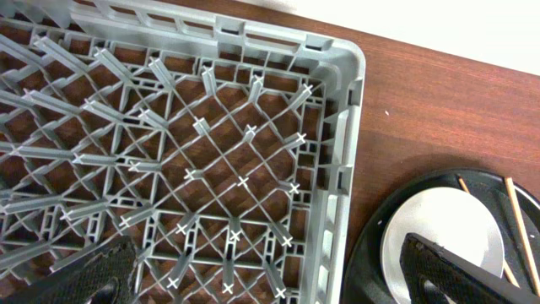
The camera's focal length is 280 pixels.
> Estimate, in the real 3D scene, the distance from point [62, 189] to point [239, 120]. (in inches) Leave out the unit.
9.1
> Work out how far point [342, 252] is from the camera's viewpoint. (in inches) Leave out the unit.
10.9
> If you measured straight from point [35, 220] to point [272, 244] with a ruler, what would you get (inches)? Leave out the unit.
11.1
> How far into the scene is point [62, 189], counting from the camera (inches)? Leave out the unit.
12.9
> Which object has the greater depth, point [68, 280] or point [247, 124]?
point [247, 124]
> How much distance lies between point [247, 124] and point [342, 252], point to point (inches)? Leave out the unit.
7.7
